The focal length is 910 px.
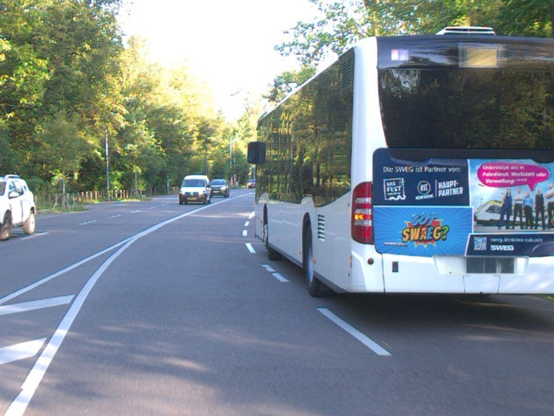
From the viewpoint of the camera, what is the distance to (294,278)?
14.6 m

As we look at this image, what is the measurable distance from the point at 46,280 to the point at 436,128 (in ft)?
25.7

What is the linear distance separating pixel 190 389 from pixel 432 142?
3.17 m

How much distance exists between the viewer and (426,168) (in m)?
8.37

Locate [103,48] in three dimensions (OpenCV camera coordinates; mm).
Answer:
(-12406, -10902, 63998)

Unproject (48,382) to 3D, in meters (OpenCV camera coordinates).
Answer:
(-1.82, 1.33, 7.19)

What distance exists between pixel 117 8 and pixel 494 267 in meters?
59.2

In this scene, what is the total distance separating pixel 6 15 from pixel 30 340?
56.3 meters

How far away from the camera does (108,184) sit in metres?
74.7

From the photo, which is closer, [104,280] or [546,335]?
[546,335]

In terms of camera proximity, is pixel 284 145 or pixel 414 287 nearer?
pixel 414 287

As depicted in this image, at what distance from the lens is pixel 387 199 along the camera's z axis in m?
8.19

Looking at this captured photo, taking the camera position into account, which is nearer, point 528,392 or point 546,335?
point 528,392

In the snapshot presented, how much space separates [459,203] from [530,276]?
90 cm

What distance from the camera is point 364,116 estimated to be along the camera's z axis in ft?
29.4

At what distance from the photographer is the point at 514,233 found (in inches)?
335

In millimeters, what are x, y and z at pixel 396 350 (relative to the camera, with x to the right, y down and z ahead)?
(1093, 1241, 8498)

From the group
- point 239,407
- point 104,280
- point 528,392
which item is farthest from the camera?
point 104,280

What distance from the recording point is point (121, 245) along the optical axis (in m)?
22.2

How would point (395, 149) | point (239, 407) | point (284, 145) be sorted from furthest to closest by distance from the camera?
point (284, 145) → point (395, 149) → point (239, 407)

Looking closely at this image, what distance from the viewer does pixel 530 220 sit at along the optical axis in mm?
8505

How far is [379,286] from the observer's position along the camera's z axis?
843 cm

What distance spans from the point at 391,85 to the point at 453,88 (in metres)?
0.55
